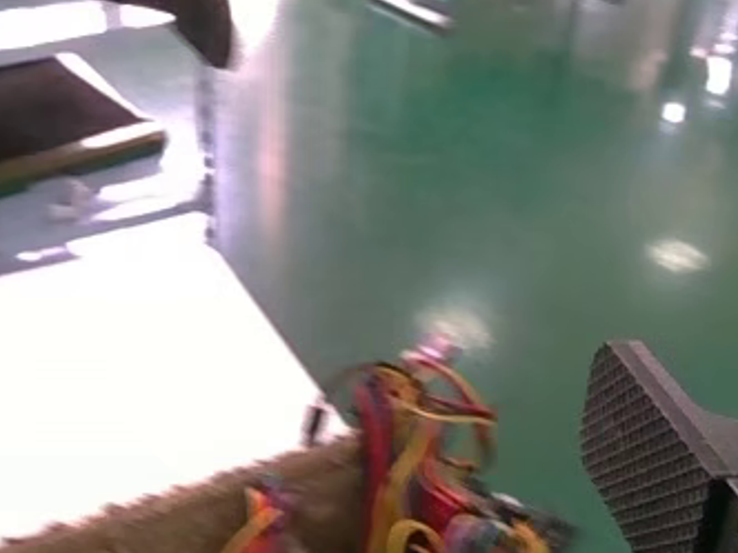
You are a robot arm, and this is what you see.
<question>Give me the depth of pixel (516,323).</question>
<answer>The depth of pixel (516,323) is 219 cm.</answer>
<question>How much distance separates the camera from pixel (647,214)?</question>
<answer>The camera depth at pixel (647,214) is 263 cm.</answer>
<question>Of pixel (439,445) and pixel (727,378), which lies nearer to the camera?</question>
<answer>Depth-wise, of pixel (439,445) and pixel (727,378), the nearer is pixel (439,445).</answer>
